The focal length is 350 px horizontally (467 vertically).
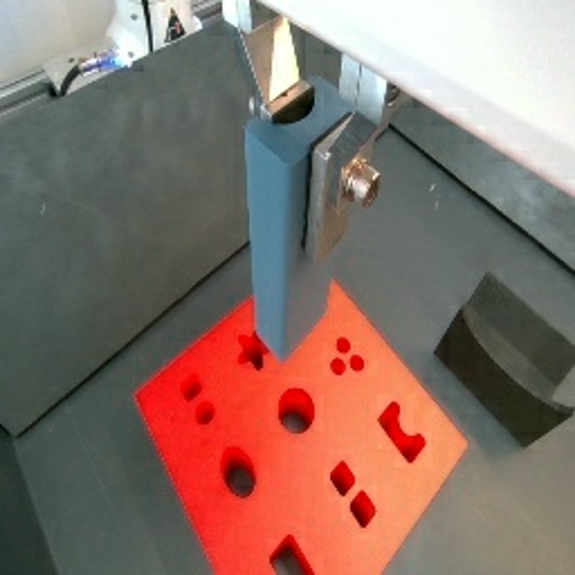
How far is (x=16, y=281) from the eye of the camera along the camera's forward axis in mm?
341

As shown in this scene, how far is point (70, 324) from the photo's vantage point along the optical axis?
372 millimetres

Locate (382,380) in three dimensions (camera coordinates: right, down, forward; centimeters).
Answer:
(10.3, 6.9, 35.4)

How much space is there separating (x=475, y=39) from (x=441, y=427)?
0.327 meters

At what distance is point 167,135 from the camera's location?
1.361 feet

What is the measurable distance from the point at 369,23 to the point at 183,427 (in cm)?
30.7

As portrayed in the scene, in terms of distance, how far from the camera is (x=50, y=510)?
0.334 m

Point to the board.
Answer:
[299,427]

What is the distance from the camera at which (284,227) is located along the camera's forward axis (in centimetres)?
13.8

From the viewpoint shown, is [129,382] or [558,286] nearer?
[129,382]

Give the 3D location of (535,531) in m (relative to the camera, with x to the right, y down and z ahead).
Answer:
(0.250, 0.177, 0.342)

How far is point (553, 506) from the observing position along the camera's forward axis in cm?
35.3

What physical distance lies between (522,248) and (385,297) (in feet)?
0.743

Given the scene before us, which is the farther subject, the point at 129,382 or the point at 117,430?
the point at 129,382

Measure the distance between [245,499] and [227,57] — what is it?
0.388m

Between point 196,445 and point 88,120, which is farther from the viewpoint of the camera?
point 88,120

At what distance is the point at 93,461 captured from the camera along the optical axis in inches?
14.01

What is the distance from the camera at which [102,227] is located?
0.383 meters
